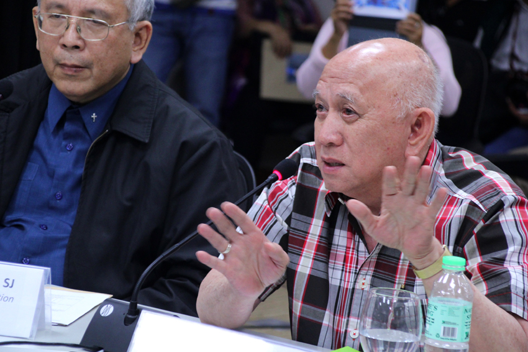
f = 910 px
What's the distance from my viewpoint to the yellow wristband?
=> 1.13 meters
